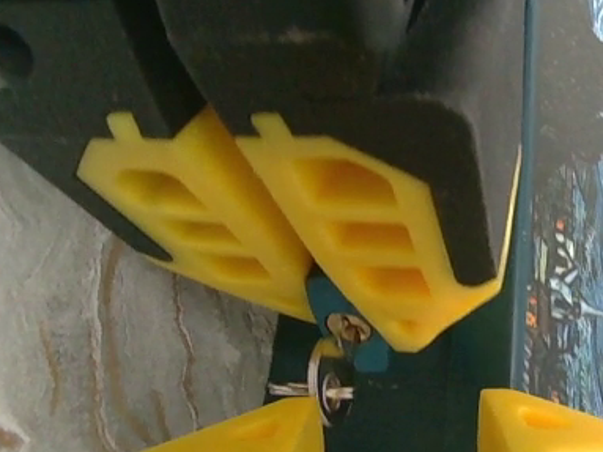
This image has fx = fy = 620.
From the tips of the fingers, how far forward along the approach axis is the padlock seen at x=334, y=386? 0.013 meters.
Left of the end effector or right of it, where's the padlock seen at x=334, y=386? Left.
